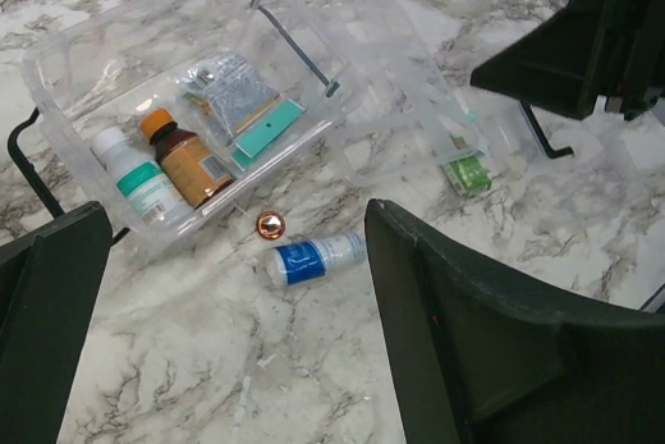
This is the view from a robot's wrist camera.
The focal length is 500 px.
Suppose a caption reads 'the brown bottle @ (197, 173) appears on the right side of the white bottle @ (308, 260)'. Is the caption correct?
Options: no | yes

no

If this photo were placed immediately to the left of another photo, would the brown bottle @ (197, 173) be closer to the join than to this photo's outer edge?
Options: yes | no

no

